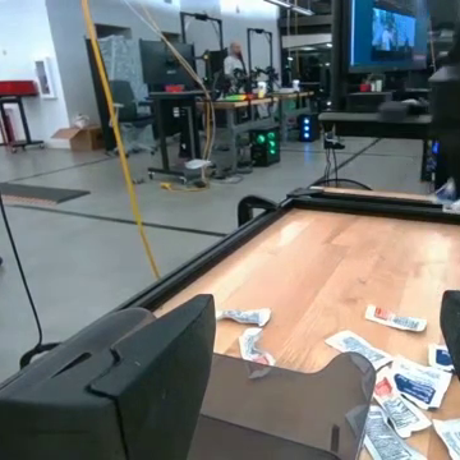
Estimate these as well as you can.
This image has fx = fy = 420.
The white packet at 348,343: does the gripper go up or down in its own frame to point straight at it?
down
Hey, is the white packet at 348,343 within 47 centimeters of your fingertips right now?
yes
